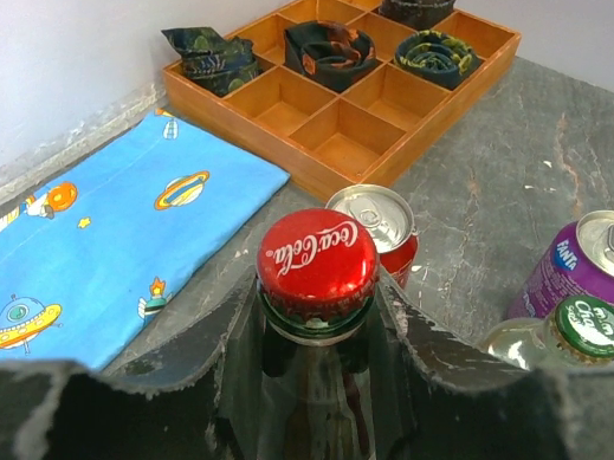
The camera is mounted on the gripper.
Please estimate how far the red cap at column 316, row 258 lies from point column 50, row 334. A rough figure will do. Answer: 32 centimetres
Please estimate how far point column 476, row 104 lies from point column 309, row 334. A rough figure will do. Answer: 50 centimetres
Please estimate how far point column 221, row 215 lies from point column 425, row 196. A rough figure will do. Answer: 19 centimetres
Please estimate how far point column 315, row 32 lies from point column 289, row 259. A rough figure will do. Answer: 46 centimetres
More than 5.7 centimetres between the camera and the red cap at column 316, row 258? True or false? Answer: True
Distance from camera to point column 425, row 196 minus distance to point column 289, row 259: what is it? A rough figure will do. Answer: 34 centimetres
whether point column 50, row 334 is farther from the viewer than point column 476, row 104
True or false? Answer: False
